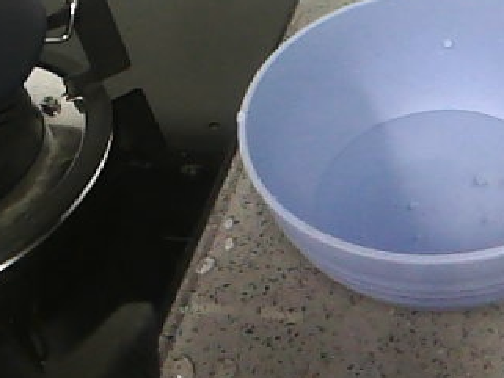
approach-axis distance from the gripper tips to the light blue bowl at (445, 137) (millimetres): 223
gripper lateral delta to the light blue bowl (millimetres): right: 49
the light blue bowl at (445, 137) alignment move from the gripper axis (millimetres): right: 49; down: 47
